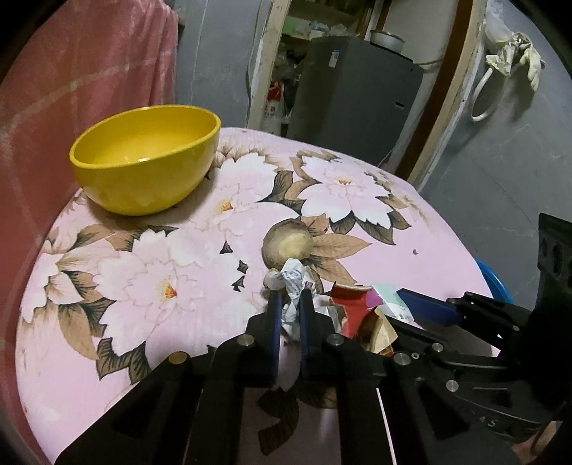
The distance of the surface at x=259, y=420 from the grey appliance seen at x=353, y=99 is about 111.0 cm.
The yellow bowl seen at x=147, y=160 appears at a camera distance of 10.5 cm.
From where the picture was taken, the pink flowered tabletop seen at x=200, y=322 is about 11.2 cm away.
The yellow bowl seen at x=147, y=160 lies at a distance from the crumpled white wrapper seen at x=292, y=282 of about 11.1 cm.
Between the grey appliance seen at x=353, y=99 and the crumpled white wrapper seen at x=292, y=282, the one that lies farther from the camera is the grey appliance.
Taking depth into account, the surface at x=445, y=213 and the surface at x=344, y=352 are 99.5 cm apart.
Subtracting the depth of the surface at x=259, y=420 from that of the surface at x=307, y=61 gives 90.9 cm.
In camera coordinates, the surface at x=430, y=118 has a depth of 65.5 cm.
